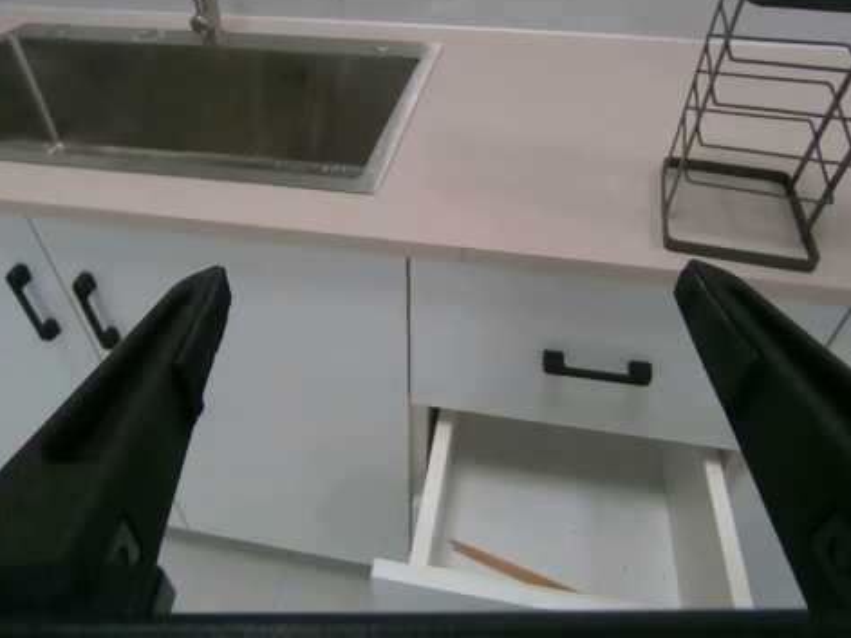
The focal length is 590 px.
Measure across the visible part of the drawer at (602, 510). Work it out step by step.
Physical size ≈ 31.9 cm
Endpoints: (420, 510), (729, 510)
Apparent size = 729 - 420 = 309 px
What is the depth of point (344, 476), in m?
0.770
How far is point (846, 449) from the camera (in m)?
0.080
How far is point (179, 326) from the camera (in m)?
0.106
